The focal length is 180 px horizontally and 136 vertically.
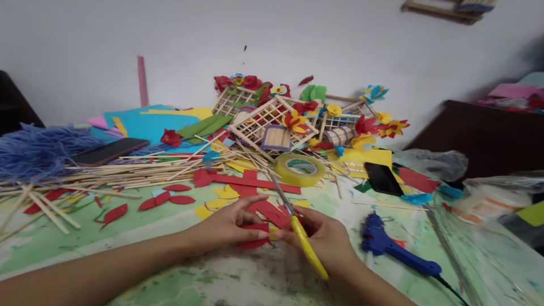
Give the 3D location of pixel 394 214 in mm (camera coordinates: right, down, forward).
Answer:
(274, 183, 402)

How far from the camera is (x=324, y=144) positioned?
2.119 feet

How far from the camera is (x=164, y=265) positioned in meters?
0.202

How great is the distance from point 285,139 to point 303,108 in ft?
0.687

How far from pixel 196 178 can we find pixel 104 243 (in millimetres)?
198

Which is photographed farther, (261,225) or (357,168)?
(357,168)

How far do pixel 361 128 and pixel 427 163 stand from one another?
11.05 inches

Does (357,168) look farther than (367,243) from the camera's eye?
Yes

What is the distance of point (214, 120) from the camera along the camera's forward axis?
2.032 ft

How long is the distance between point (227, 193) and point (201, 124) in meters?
0.348

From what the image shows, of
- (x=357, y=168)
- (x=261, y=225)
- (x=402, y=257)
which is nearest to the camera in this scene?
(x=261, y=225)

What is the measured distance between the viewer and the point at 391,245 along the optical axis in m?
0.296

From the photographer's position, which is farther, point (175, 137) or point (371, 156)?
point (371, 156)

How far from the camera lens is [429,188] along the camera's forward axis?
545 millimetres

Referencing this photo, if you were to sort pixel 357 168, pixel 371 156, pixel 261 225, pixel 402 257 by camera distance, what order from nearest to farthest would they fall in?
1. pixel 261 225
2. pixel 402 257
3. pixel 357 168
4. pixel 371 156

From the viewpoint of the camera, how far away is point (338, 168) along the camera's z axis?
1.816ft

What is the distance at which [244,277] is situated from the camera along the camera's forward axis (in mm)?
221

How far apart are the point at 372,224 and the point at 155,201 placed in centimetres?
41.5

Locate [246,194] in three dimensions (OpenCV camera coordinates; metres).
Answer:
(-0.055, 0.120, 0.378)

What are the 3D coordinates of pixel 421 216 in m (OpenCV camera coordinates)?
(0.342, 0.194, 0.416)

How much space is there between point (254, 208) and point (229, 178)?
11.9 centimetres

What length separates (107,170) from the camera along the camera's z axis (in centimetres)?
35.1

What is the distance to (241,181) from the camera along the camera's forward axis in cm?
40.9
